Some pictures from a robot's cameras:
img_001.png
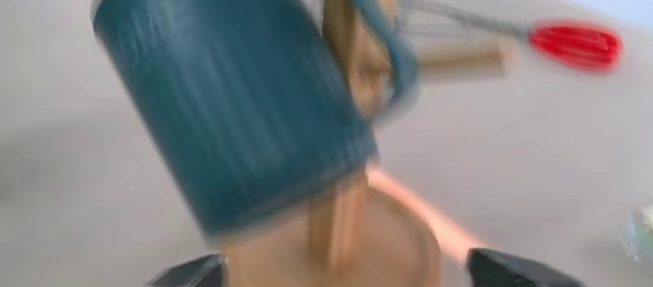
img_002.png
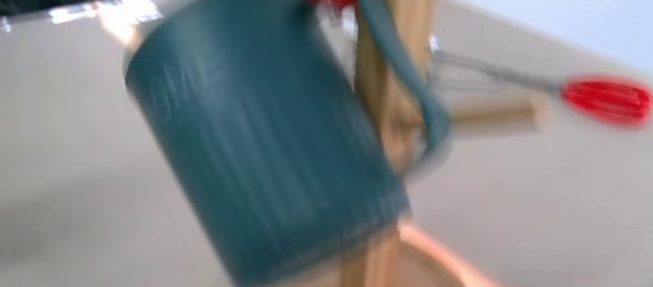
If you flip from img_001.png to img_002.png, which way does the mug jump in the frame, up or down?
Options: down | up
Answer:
down
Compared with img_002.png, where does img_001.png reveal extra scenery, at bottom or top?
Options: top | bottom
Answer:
bottom
